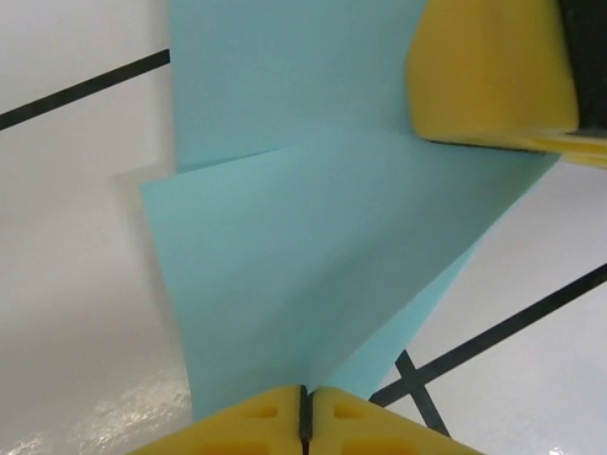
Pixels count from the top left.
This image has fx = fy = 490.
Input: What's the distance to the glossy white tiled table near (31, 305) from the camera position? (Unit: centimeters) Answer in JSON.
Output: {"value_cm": 11.1}
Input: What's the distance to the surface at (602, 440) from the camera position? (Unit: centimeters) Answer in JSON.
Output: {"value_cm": 11.7}
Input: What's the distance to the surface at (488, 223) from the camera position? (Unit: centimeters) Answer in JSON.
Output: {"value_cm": 12.6}
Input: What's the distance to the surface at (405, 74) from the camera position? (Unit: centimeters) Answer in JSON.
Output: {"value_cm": 13.0}
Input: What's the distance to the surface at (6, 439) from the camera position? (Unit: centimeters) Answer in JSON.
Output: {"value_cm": 10.5}
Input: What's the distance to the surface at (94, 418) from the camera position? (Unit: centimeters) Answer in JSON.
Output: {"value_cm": 10.7}
